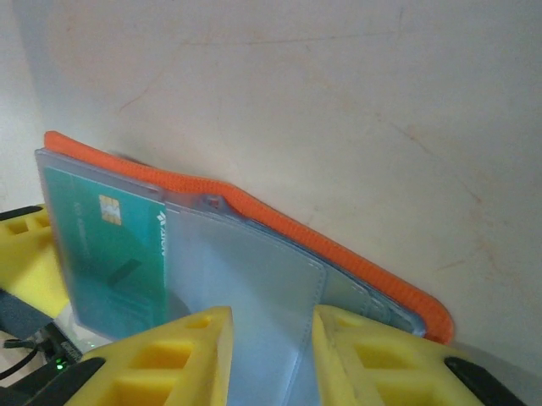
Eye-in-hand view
Q1. What's the camera depth reading for point <58, 138>?
A1. Looks like 12.1 centimeters.

Q2. From where this photo was taken, how far away is point <259, 36>?
A2. Estimated at 8.2 centimeters.

Q3. For this image, determine the depth of point <472, 351>.
A3. It's about 7.2 centimeters away.

Q4. Estimate the camera's range to point <254, 331>.
A4. Approximately 10.9 centimeters.

